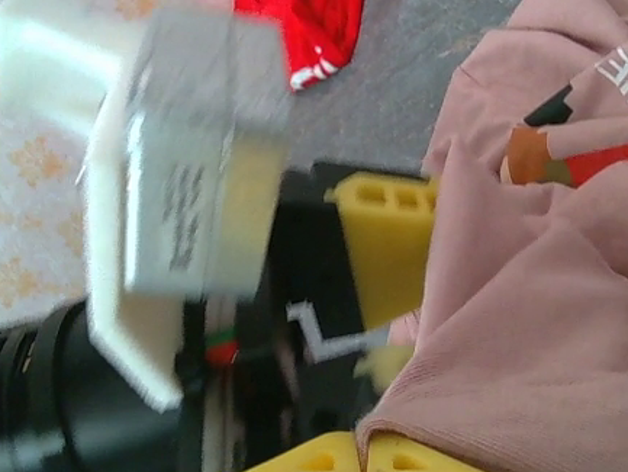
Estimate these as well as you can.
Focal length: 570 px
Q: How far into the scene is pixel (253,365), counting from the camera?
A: about 12.3 cm
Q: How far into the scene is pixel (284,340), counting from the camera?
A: about 13.6 cm
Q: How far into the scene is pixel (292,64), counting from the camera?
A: about 56.6 cm
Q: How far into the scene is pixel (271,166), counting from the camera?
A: about 8.8 cm
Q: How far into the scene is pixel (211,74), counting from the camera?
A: about 9.0 cm
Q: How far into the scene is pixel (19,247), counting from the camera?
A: about 68.1 cm
